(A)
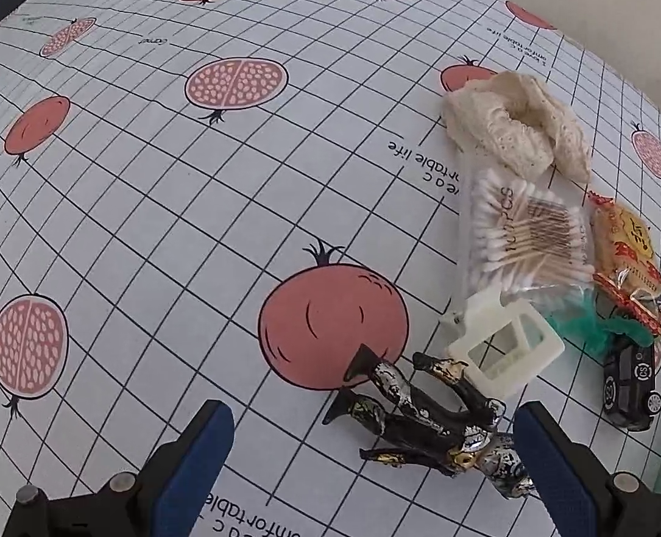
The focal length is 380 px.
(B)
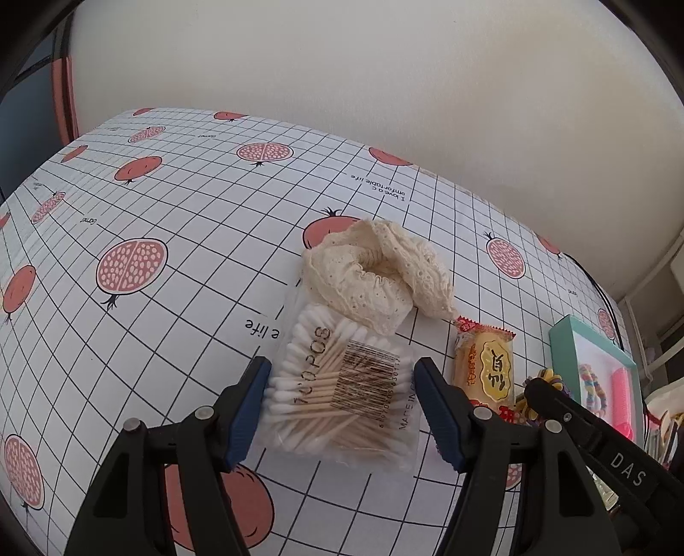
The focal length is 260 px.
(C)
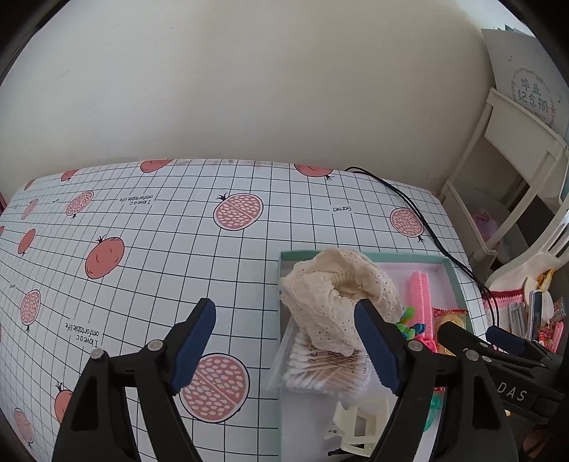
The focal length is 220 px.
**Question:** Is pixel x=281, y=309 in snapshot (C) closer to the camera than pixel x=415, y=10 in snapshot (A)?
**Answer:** yes

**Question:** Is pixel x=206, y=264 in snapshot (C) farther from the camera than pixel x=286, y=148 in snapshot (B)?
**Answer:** no

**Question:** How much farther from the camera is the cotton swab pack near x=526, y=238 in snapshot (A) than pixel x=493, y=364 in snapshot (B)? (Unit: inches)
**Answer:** 1.0in

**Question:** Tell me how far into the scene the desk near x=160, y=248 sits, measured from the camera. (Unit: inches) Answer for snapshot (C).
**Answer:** about 9.3in

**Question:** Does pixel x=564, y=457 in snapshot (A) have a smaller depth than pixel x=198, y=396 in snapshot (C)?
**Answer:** yes

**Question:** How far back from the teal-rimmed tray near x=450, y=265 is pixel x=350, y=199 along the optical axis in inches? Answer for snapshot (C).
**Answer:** about 3.7in

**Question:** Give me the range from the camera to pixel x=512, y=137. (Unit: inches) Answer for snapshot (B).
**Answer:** about 12.0in

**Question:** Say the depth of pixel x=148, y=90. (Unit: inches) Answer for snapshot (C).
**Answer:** about 11.3in

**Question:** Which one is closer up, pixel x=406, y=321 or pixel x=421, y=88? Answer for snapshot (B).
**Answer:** pixel x=406, y=321

